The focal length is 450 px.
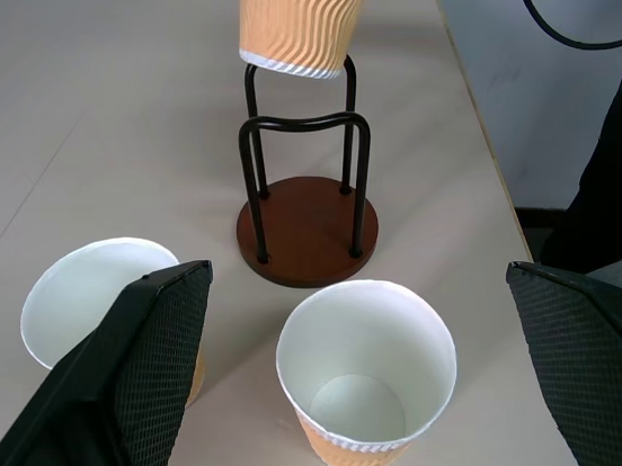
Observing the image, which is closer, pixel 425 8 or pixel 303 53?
pixel 303 53

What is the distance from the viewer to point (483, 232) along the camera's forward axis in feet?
1.098

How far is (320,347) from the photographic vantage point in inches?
8.77

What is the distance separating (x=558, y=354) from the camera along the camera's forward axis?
8.3cm

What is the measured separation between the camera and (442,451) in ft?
0.769

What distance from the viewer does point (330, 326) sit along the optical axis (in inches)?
8.58

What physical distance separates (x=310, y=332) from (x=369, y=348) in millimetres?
39

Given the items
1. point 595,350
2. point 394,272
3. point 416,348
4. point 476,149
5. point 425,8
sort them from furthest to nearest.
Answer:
point 425,8
point 476,149
point 394,272
point 416,348
point 595,350

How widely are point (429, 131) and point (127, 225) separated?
279 mm

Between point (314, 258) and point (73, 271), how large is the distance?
15.1cm

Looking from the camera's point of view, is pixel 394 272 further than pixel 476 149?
No

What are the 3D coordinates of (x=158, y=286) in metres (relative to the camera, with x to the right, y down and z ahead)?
(-0.026, 0.009, 0.077)

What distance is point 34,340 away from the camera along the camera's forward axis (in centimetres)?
19.1

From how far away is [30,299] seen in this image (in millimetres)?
202

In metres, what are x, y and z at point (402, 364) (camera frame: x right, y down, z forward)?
(0.047, 0.067, 0.226)

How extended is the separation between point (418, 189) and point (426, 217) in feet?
0.105

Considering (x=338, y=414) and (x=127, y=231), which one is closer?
(x=338, y=414)

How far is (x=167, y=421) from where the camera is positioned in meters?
0.076

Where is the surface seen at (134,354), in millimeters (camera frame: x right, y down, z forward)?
(-26, 18, 64)

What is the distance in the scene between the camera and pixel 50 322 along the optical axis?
0.680ft

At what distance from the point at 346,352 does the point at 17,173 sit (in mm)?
340

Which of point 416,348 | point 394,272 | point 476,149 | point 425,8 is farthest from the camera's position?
point 425,8
